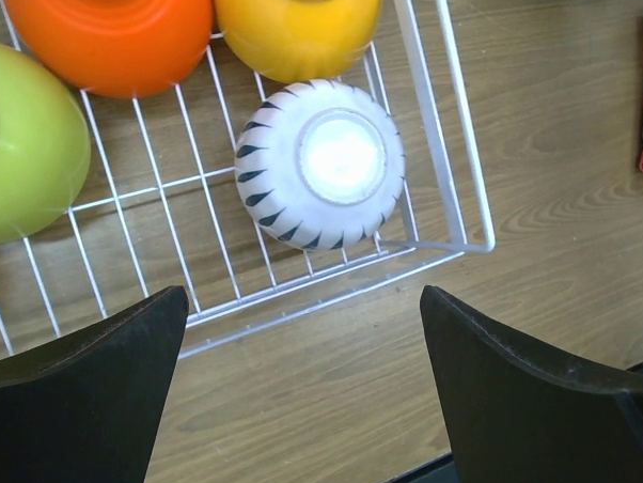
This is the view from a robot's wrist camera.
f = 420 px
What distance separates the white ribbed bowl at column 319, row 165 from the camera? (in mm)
Roughly 233 millimetres from the viewpoint.
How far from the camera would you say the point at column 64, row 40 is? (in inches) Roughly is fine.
Roughly 8 inches.
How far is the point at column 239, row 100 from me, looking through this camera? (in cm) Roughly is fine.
Roughly 32 centimetres.
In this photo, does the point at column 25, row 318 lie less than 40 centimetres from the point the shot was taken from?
Yes.
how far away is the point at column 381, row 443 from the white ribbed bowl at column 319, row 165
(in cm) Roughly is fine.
Looks like 26 centimetres.
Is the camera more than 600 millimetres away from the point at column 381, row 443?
No.
